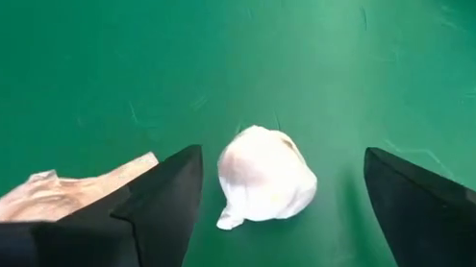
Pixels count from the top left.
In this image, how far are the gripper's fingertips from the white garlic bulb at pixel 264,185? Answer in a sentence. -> From the end effector fingertips to the white garlic bulb at pixel 264,185 it is 0.013 m.
